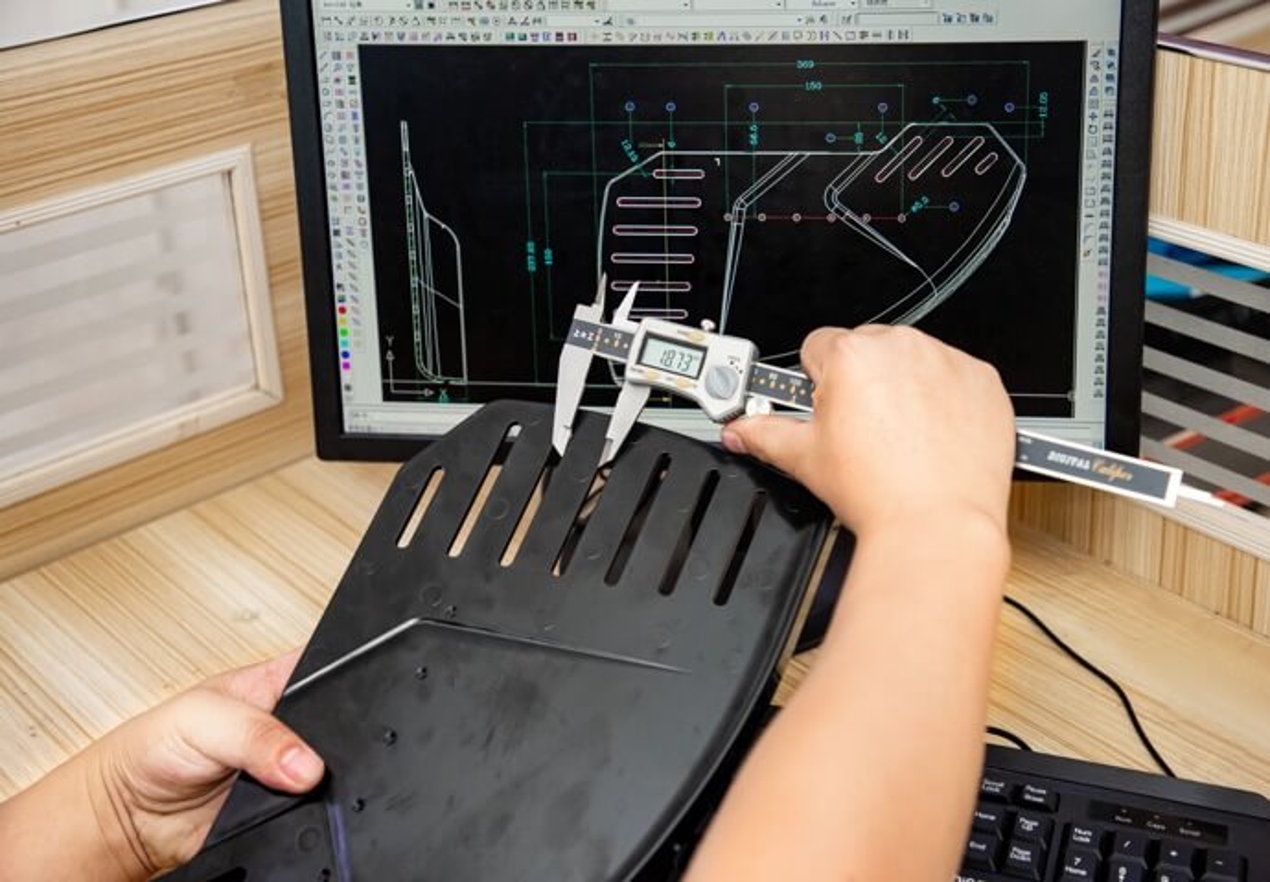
1. Estimate the physical length of the caliper measuring jaw at pixel 582,367 from the picture. A rough figure will do.
70 mm.
2. From where this photo was taken, how far away is the caliper measuring jaw at pixel 582,367? A rough figure will do.
912 mm.
